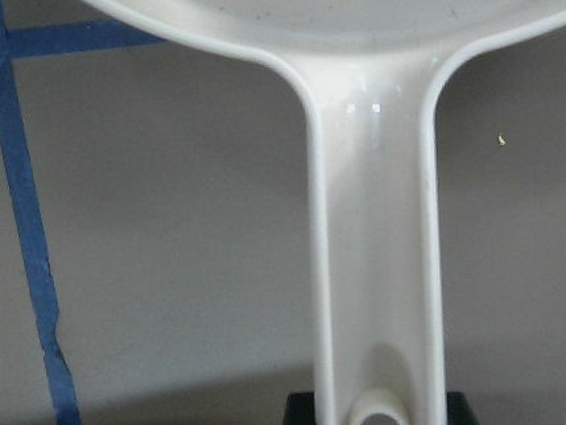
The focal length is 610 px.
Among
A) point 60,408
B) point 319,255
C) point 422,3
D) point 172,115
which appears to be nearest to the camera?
point 319,255

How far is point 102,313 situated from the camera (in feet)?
0.787

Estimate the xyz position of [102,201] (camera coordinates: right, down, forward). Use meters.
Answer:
(-0.066, -0.004, 0.231)

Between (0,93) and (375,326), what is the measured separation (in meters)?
0.161

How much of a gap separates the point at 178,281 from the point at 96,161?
5.3 cm

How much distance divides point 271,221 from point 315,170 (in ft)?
0.259

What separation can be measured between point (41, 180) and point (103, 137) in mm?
29

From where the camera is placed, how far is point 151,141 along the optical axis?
224 millimetres

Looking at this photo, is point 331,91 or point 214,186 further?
point 214,186

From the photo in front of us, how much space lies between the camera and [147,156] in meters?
0.225

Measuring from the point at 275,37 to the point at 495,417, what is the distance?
0.162m

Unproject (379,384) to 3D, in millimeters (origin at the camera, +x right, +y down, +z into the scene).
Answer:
(23, 42, 148)

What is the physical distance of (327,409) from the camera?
139mm

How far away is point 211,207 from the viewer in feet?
0.744

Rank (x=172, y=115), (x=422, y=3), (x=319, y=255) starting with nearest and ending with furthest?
1. (x=319, y=255)
2. (x=422, y=3)
3. (x=172, y=115)

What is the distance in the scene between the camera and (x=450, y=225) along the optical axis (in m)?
0.218

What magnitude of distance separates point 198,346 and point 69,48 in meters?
0.118

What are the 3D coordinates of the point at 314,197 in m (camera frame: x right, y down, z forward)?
(0.008, -0.004, 0.149)

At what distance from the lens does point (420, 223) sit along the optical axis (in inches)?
5.82

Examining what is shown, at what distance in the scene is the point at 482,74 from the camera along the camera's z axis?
0.206 m

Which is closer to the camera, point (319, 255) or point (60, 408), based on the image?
point (319, 255)

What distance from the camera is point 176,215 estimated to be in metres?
0.229
